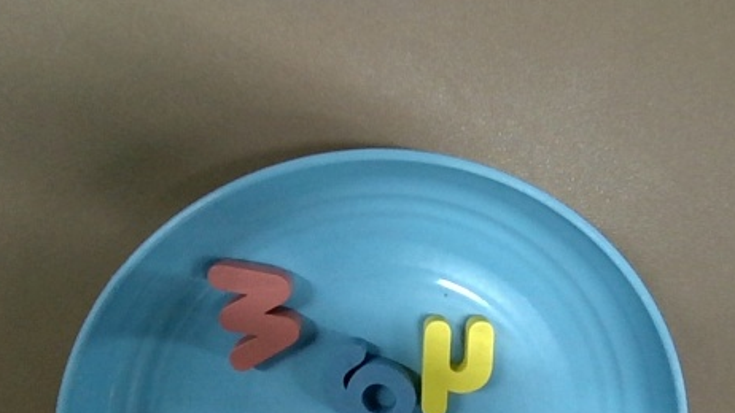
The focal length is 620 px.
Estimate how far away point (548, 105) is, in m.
0.200
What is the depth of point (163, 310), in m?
0.189
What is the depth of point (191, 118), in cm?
19.0
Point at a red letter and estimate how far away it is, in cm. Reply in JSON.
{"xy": [256, 315], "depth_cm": 19.2}
